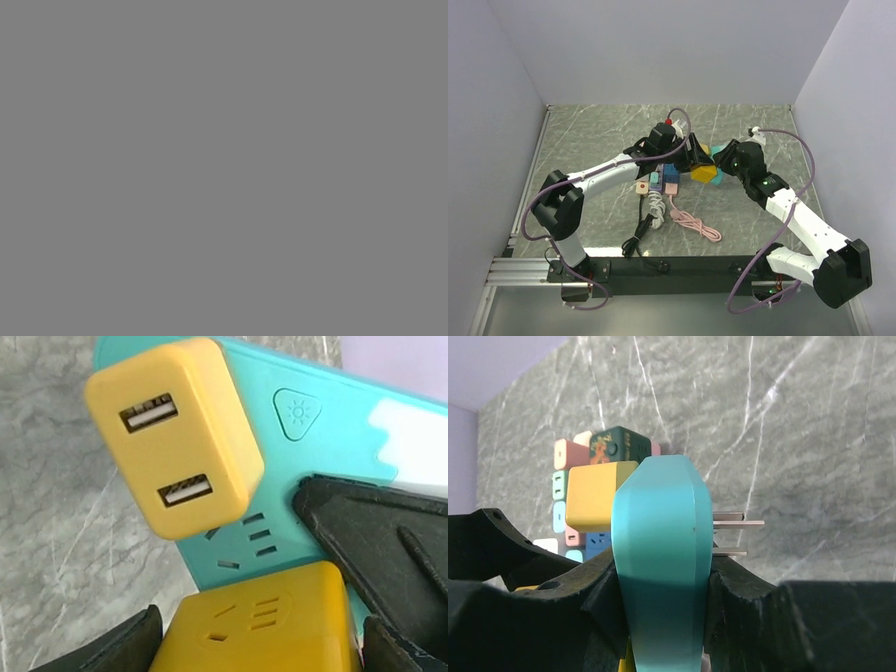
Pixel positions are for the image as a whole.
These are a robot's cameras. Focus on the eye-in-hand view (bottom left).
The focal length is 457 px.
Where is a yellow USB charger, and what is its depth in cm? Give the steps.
Pixel: (173, 434)
Edges: (144, 353), (213, 527)
Apparent span = sqrt((213 - 144)**2 + (527 - 353)**2) = 187 px
Physical span ~ 4.0 cm
Depth = focal length * physical span / apparent span = 457 * 4.0 / 187 = 9.8 cm
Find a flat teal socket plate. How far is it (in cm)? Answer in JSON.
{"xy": [359, 417], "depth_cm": 13.6}
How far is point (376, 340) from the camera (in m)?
0.532
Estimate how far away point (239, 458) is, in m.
0.112
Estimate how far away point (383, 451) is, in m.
0.140
